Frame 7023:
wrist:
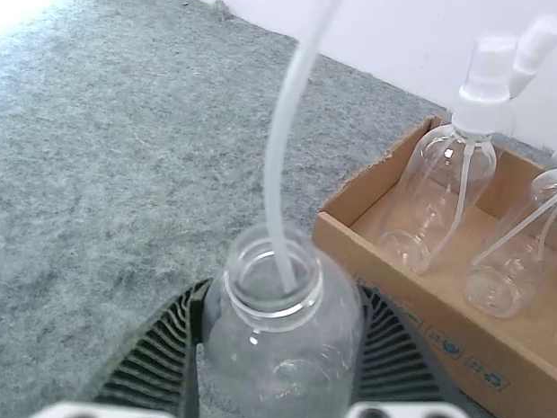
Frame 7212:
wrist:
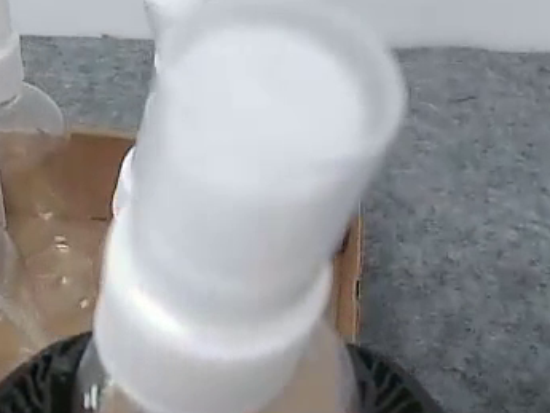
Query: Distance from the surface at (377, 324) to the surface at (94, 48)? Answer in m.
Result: 0.224
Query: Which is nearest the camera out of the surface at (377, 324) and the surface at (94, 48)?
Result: surface at (377, 324)
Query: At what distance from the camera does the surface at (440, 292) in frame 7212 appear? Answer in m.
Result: 0.300
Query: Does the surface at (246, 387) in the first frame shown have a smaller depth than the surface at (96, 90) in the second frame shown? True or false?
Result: true
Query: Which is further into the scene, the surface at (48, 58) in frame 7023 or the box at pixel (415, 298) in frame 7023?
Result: surface at (48, 58) in frame 7023
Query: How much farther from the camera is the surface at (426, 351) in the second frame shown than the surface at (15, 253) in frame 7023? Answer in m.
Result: 0.040
